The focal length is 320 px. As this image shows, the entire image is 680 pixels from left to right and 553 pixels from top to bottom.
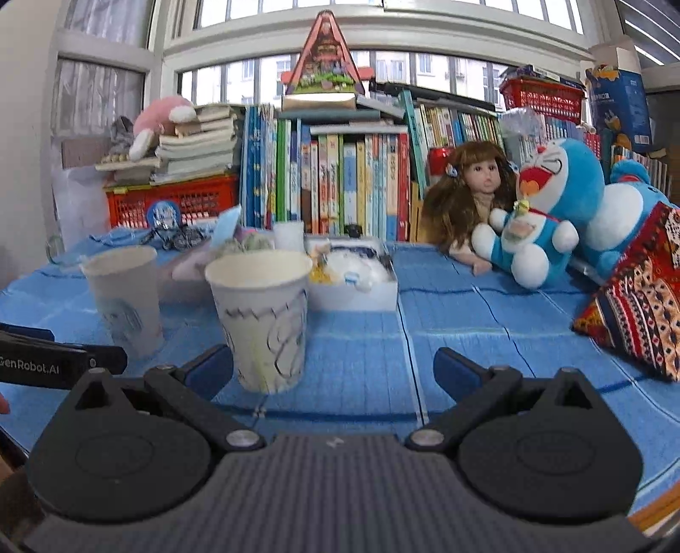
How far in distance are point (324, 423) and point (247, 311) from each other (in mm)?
89

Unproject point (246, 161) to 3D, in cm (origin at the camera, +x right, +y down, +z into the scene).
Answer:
(-19.1, -23.5, 62.8)

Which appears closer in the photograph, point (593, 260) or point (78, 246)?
point (593, 260)

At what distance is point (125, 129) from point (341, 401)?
89.6cm

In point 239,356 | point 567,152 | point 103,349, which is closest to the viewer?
point 103,349

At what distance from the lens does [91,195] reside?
0.605 m

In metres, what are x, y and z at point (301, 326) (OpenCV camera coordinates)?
(-0.024, 0.038, 0.216)

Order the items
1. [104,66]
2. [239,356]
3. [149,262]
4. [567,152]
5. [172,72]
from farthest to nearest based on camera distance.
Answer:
[172,72]
[104,66]
[567,152]
[149,262]
[239,356]

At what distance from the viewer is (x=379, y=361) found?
256mm

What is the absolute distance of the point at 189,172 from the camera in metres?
0.604

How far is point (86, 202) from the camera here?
1.936 feet

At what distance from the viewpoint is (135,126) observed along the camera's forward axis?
1.971 ft

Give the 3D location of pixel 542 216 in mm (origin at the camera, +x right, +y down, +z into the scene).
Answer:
(291, -79, 375)

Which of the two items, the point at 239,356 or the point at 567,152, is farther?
the point at 567,152

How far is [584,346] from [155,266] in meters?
0.433

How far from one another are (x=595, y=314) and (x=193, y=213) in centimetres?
74.2

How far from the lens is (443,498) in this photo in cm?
3.9

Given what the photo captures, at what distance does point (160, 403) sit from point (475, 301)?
0.364 meters

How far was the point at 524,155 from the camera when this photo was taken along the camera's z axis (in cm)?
56.8

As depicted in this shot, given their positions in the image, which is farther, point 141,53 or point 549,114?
point 141,53

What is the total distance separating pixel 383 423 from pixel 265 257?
0.498 ft

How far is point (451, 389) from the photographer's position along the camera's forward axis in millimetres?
111

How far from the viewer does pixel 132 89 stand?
0.698 meters
